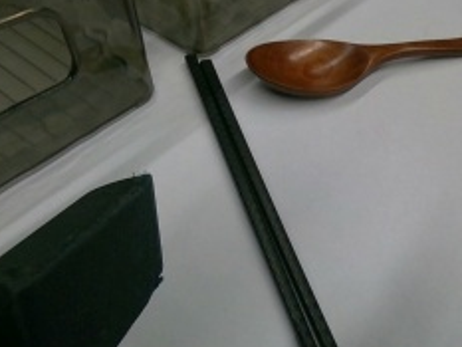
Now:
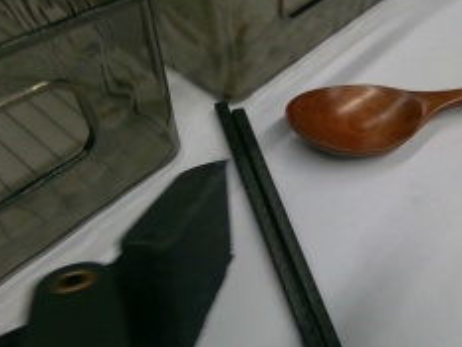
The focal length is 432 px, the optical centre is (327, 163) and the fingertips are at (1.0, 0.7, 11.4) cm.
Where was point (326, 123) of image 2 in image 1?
[282, 69]
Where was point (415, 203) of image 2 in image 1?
[360, 134]
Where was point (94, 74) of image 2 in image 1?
[74, 11]
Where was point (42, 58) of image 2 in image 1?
out of view
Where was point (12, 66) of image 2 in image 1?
out of view
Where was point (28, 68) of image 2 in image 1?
out of view
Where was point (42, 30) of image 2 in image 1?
out of view
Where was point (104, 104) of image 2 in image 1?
[85, 43]
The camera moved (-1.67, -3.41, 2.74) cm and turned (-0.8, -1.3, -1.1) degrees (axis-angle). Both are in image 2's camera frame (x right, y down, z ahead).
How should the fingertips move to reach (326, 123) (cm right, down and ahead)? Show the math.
Same point in image 1: (282, 69)
Lens distortion: small
Without the rotation = (282, 69) rotated by (0.8, 1.3, 1.1) degrees = (294, 62)
Disparity in y = 62 − 123 = -61 px
Pixels from centre = 62 − 163 = -101 px
Depth = (focal length × move down − pixels from centre × move ahead) / disparity = (432 × (-3.41) − (-101) × 2.74) / (-61) = (-1473.12 − (-276.74)) / (-61) = -1196.38 / (-61) = 19.6 cm
Right of the camera = (x − centre x) × depth / focal length = (326 − 327) × 19.6 / 432 = 0.0 cm
Down from the camera = (y − centre y) × depth / focal length = (123 − 163) × 19.6 / 432 = -1.8 cm
From the fingertips = (right, down, depth) − fingertips = (0.0, -1.8, 19.6) − (1.0, 0.7, 11.4) = (-1.0, -2.5, 8.2) cm
Would closing now pinch that exact spot? no
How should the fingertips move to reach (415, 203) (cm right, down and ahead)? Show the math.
Same point in image 1: (360, 134)
Lens distortion: small
Without the rotation = (360, 134) rotated by (0.8, 1.3, 1.1) degrees = (371, 129)
Disparity in y = 129 − 203 = -74 px
Pixels from centre = 129 − 163 = -34 px
Depth = (focal length × move down − pixels from centre × move ahead) / disparity = (432 × (-3.41) − (-34) × 2.74) / (-74) = (-1473.12 − (-93.16)) / (-74) = -1379.96 / (-74) = 18.6 cm
Right of the camera = (x − centre x) × depth / focal length = (415 − 327) × 18.6 / 432 = 3.8 cm
Down from the camera = (y − centre y) × depth / focal length = (203 − 163) × 18.6 / 432 = 1.7 cm
From the fingertips = (right, down, depth) − fingertips = (3.8, 1.7, 18.6) − (1.0, 0.7, 11.4) = (2.8, 1.0, 7.2) cm
Would closing now pinch that exact spot? no
